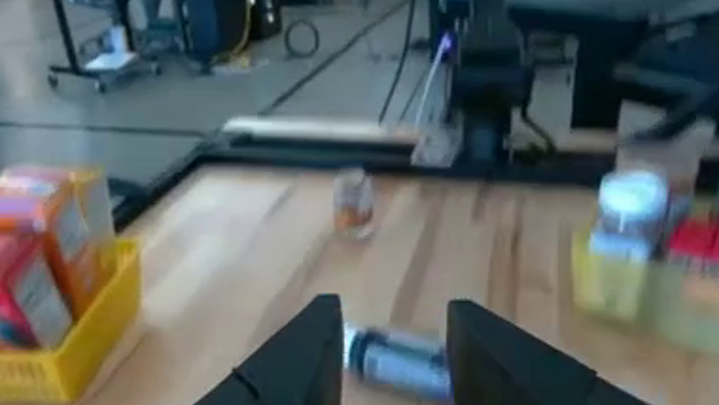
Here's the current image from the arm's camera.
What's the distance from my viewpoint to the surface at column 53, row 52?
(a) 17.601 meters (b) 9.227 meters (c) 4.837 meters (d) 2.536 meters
(c)
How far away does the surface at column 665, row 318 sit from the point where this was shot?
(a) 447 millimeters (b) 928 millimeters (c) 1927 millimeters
(a)
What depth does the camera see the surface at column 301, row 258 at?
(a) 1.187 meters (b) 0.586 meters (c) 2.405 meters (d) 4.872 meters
(b)
